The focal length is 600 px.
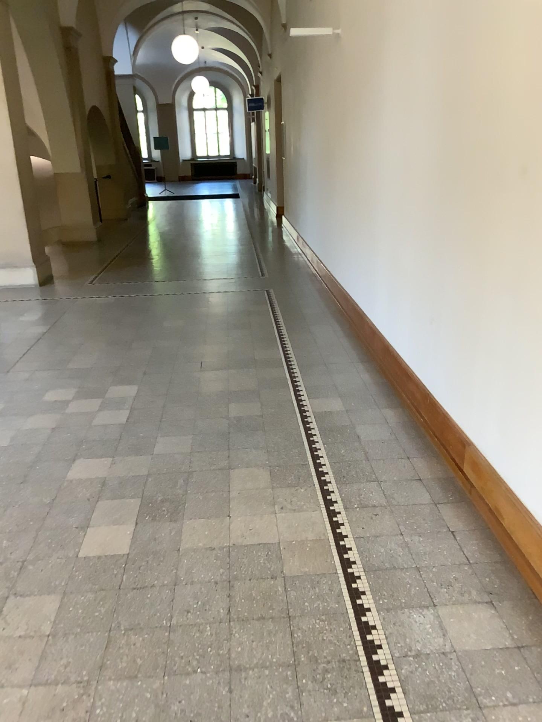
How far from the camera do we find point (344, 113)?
16.2ft

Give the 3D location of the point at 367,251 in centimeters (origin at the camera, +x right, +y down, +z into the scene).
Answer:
(73, -77, 455)

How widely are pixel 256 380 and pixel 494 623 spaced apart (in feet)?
7.76

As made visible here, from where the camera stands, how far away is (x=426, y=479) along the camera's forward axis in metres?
2.84

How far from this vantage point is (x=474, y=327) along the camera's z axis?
2609 mm

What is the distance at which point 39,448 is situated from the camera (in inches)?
128

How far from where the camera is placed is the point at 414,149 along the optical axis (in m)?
3.32

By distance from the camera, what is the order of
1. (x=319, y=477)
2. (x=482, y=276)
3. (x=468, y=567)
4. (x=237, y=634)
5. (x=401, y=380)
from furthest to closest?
(x=401, y=380) > (x=319, y=477) > (x=482, y=276) > (x=468, y=567) > (x=237, y=634)

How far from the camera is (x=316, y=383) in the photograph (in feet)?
13.2

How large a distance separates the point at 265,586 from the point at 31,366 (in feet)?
9.83

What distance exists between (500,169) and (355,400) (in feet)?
5.88

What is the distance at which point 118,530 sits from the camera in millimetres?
2518

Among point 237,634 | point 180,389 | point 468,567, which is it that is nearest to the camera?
point 237,634

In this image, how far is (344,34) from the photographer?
4.82 m

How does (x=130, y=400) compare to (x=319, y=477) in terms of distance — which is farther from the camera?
(x=130, y=400)

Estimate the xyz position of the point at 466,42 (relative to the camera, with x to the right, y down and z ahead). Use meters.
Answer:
(0.82, -1.30, 2.52)

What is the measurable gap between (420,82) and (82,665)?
3034 mm

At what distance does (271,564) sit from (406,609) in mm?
526

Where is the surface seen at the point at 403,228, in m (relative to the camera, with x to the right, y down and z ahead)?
(0.81, -0.75, 3.63)

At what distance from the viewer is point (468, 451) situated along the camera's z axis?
8.74 ft

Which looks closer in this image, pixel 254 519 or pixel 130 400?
pixel 254 519

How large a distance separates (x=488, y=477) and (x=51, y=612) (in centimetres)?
175

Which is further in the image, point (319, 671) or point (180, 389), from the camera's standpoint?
point (180, 389)
